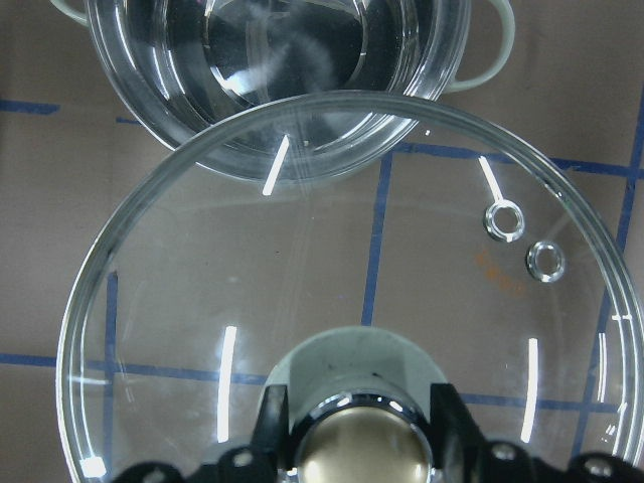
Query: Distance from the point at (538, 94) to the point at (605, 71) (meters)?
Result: Roughly 0.065 meters
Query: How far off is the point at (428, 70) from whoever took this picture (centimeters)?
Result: Roughly 30.2 centimeters
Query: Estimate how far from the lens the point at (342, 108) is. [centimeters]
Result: Roughly 19.1 centimeters
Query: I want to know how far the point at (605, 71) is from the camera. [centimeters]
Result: Roughly 42.7 centimeters
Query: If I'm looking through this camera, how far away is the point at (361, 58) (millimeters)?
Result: Roughly 389 millimeters
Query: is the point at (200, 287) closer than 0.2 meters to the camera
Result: No
